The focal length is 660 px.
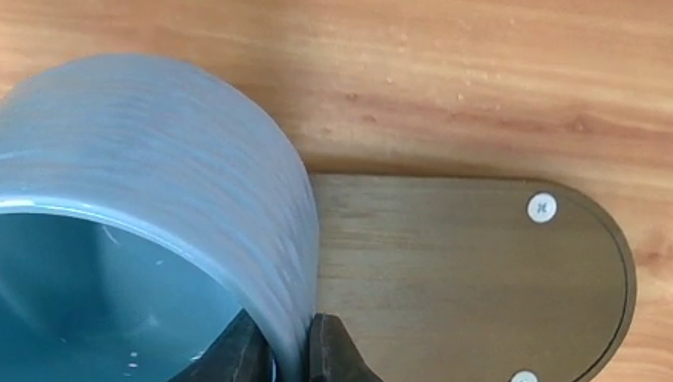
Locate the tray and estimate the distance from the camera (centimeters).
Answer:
(471, 278), 26.9 centimeters

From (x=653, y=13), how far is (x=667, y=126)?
0.05 m

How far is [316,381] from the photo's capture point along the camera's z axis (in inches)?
3.98

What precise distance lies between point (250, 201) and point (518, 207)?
0.16 meters

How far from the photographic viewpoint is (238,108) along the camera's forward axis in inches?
6.37

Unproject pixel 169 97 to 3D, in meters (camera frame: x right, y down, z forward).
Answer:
(-0.036, -0.020, 0.144)

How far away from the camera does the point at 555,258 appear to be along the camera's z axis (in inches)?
10.64

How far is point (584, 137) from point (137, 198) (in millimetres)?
227

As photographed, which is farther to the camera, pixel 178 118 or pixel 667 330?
pixel 667 330

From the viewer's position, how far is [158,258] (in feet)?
0.59

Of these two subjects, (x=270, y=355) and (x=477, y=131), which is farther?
(x=477, y=131)

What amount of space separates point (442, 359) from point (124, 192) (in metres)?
0.20

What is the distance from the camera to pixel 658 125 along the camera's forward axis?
28.7 centimetres

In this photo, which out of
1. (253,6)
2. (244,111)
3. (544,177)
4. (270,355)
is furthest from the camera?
(544,177)

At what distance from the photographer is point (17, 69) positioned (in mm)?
262

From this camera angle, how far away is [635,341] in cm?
30.5

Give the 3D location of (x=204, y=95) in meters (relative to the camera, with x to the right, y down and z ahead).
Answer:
(-0.031, -0.022, 0.154)

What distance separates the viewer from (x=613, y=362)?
1.007 ft
